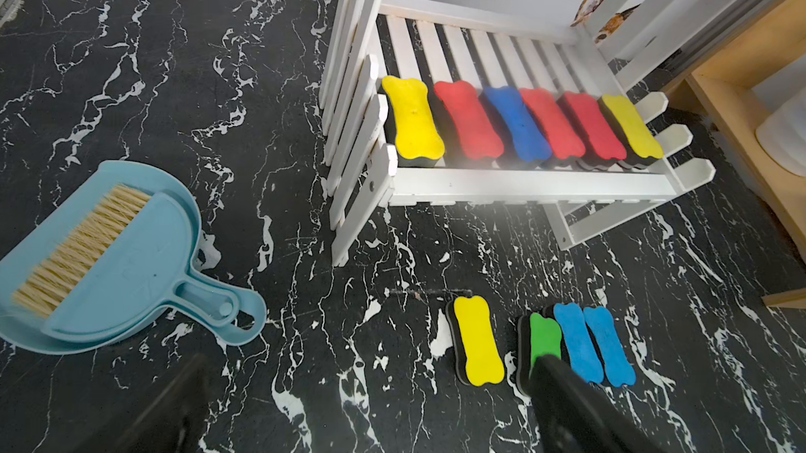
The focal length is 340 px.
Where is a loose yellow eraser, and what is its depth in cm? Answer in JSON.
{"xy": [475, 339], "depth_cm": 31.5}
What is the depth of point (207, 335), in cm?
27.6
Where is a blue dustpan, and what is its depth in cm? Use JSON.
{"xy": [105, 263], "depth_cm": 26.9}
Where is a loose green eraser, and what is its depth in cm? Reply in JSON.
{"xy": [544, 339], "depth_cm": 33.2}
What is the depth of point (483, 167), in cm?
25.1
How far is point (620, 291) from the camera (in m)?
0.41
